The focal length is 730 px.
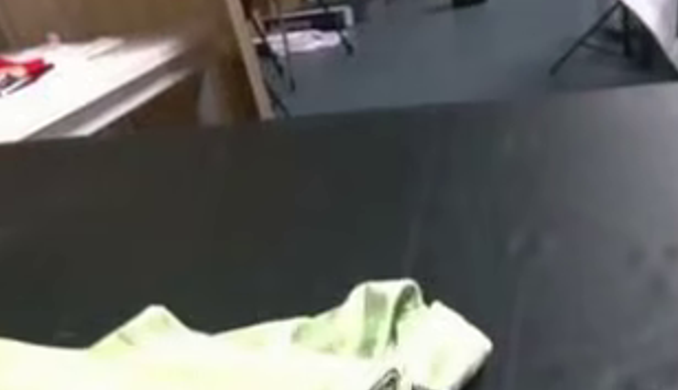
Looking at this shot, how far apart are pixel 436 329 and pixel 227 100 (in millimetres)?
1072

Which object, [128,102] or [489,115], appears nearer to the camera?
[489,115]

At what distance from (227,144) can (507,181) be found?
9.77 inches

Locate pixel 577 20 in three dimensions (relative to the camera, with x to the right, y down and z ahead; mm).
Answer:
(1333, -965, 4032)

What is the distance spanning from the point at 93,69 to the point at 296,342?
880mm

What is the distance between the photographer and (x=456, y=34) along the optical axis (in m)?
4.288

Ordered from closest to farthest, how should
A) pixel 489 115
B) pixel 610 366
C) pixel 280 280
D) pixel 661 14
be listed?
pixel 610 366 → pixel 280 280 → pixel 489 115 → pixel 661 14

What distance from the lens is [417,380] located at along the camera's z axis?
0.261 meters

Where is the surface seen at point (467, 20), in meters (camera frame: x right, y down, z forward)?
(0.816, -1.090, 4.597)

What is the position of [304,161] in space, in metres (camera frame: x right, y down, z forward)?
(-0.023, -0.022, 0.501)

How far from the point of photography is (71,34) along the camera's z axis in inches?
60.81

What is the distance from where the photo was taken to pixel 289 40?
4.735 m

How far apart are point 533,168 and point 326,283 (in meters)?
0.146

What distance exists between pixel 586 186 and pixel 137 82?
0.785m

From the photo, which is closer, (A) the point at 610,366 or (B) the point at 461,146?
(A) the point at 610,366

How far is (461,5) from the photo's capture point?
5.049m

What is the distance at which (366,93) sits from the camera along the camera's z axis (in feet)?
11.711

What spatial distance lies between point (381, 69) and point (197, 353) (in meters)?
3.753

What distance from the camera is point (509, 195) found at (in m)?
0.391

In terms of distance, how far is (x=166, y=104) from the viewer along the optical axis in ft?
4.143

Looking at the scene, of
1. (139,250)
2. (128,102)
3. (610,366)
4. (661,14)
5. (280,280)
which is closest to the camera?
(610,366)

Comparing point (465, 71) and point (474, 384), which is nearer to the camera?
point (474, 384)

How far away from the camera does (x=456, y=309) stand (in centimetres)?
30.5
